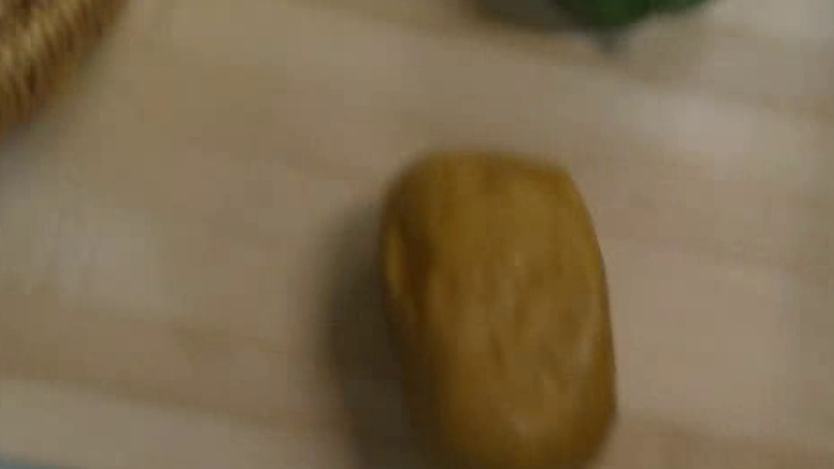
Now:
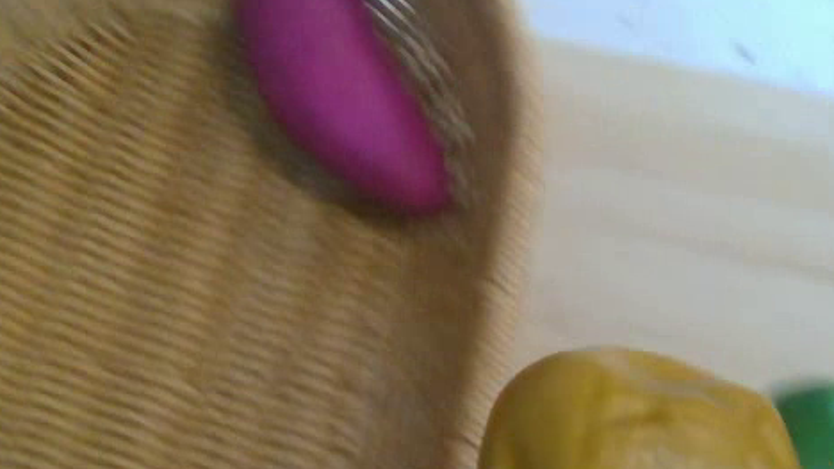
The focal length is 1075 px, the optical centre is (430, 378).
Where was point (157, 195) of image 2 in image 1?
out of view
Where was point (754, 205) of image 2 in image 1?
out of view
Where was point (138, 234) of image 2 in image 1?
out of view
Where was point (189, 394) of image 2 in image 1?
out of view
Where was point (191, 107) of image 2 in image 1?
out of view
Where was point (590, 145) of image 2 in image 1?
out of view
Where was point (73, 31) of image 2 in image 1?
out of view
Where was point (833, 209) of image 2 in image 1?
out of view
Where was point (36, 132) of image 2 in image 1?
out of view
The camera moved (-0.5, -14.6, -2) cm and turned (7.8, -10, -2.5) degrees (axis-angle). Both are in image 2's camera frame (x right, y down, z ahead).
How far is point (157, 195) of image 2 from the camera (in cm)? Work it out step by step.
Same point in image 1: out of view, so can't triangulate
Depth: about 38.3 cm
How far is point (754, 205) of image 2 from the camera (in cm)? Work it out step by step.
Same point in image 1: out of view, so can't triangulate
Depth: about 38.9 cm
